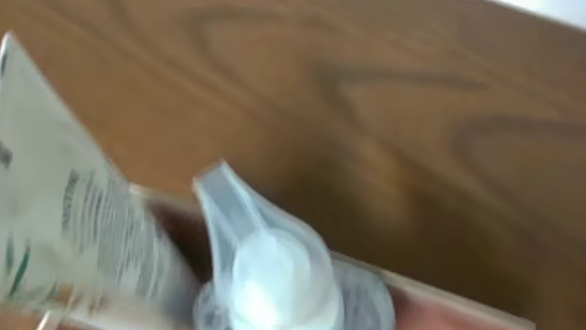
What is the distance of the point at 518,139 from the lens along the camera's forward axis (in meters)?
0.375

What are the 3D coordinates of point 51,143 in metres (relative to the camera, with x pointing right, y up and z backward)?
(-0.070, 0.006, -0.162)

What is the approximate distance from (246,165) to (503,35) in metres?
0.188

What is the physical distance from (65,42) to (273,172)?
0.651 feet

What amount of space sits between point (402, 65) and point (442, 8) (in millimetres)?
53

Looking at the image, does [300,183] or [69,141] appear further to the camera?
[300,183]

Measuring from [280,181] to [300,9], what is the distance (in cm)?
13.6

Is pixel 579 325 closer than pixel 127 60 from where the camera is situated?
Yes

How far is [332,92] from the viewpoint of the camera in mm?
399

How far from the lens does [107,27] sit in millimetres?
439

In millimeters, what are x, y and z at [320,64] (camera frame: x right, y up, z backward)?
(17, 68, -410)

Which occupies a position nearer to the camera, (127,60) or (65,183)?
(65,183)

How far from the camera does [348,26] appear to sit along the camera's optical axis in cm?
42.3

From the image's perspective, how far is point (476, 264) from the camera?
341mm

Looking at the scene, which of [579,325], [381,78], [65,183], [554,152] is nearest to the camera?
[65,183]

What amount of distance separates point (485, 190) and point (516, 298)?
6.6cm

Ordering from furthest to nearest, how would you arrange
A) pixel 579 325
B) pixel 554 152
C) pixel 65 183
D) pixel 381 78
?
1. pixel 381 78
2. pixel 554 152
3. pixel 579 325
4. pixel 65 183

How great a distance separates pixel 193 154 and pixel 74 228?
214 millimetres

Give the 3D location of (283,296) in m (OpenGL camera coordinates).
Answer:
(-0.003, -0.038, -0.169)

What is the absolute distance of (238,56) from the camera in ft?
1.370

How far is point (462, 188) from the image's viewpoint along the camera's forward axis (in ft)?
1.189

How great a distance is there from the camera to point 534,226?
349 millimetres

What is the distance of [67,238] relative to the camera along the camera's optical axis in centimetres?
16.9
